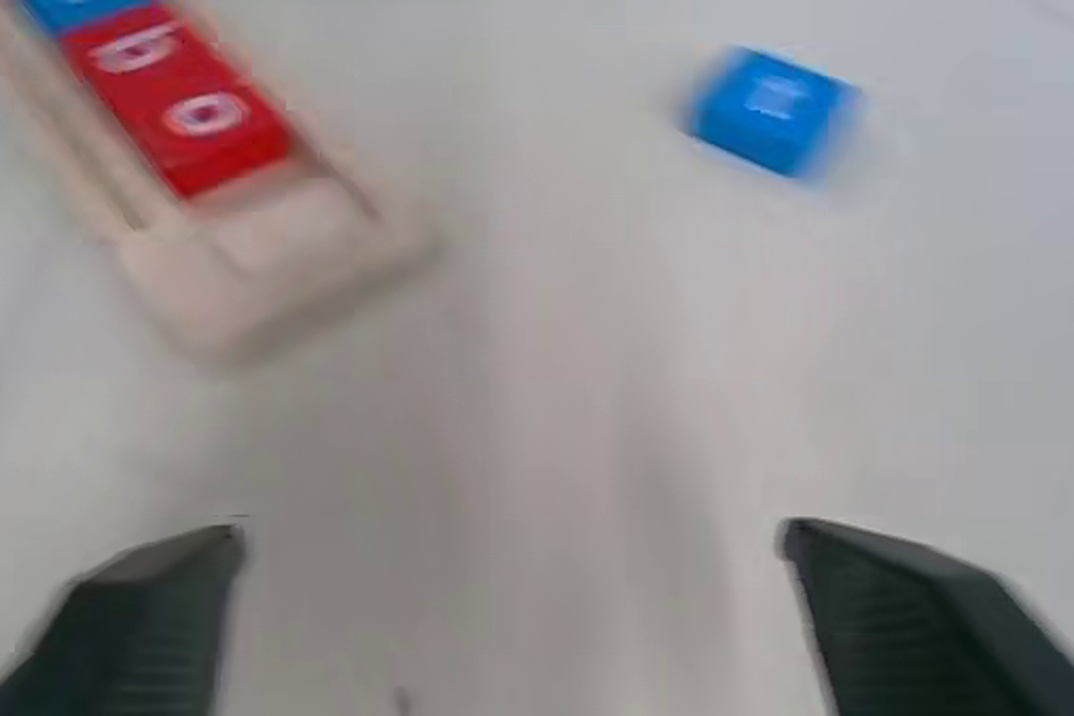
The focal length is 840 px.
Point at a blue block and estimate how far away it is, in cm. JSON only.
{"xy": [770, 111], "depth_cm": 20.7}
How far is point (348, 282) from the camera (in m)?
0.186
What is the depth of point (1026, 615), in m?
0.070
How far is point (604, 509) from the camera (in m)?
0.158
